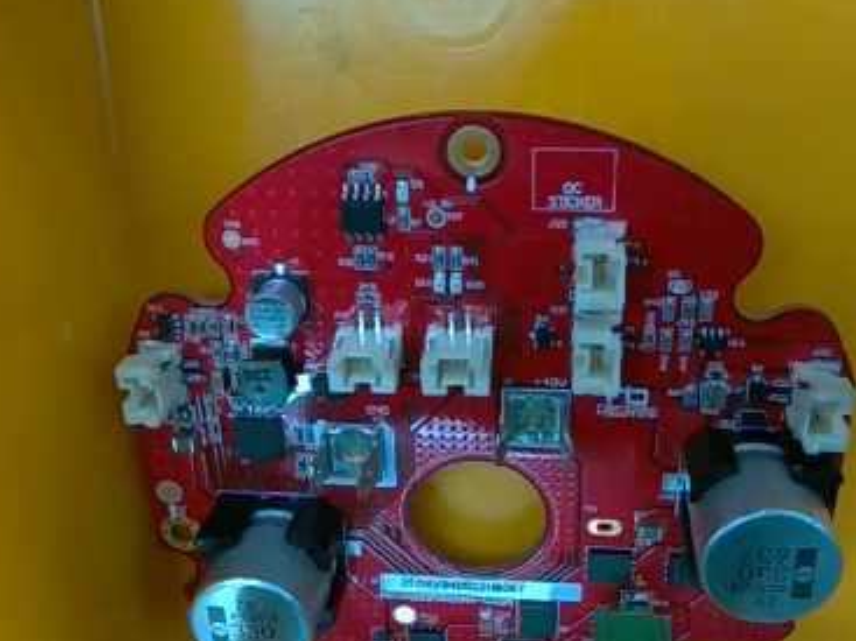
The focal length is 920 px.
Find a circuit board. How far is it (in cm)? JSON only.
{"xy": [367, 318], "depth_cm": 11.2}
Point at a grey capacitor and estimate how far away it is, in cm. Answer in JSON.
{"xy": [759, 541], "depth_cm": 10.1}
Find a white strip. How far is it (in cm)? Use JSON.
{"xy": [416, 588], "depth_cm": 12.8}
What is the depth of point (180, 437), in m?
0.12
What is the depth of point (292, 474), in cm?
12.3
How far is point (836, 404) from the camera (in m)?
0.10
